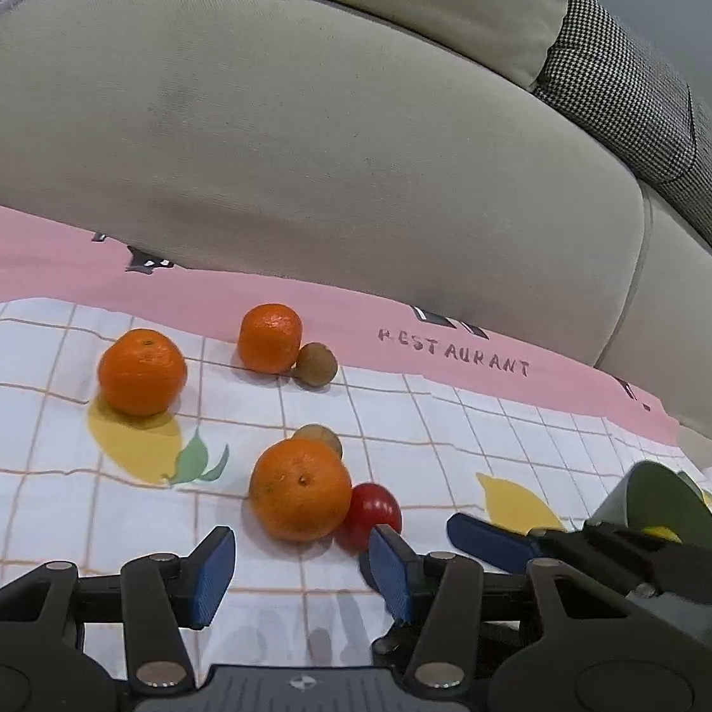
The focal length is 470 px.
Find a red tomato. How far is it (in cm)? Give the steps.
Pixel: (371, 505)
Edge pixels: (360, 552), (384, 488)
Apparent span = √((384 - 360)² + (552 - 488)²) = 68 px
Physical span ≈ 3.4 cm
Depth = focal length × physical span / apparent span = 470 × 3.4 / 68 = 23.5 cm
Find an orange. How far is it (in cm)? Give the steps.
Pixel: (301, 485)
Edge pixels: (300, 438), (300, 541)
Apparent span = 541 - 438 = 103 px
Physical span ≈ 4.7 cm
Depth = focal length × physical span / apparent span = 470 × 4.7 / 103 = 21.4 cm
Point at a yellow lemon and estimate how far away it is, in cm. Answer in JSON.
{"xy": [516, 508], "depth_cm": 28.6}
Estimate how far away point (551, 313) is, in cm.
48.1
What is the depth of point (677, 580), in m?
0.12
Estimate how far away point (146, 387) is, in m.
0.23
